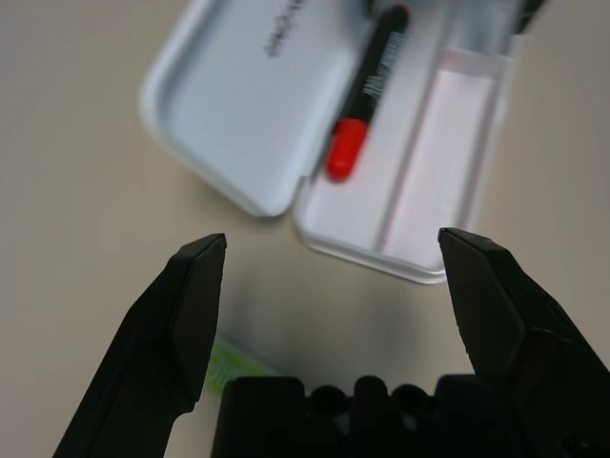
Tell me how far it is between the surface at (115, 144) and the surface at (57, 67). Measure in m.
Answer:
approx. 0.090 m
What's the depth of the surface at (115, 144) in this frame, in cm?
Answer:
approx. 23.4 cm
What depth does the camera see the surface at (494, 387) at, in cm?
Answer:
approx. 6.3 cm
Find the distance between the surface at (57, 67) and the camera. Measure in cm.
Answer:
approx. 26.5 cm
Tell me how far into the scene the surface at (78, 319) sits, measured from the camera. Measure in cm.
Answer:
approx. 19.6 cm
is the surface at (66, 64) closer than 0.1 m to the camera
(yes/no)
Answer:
no
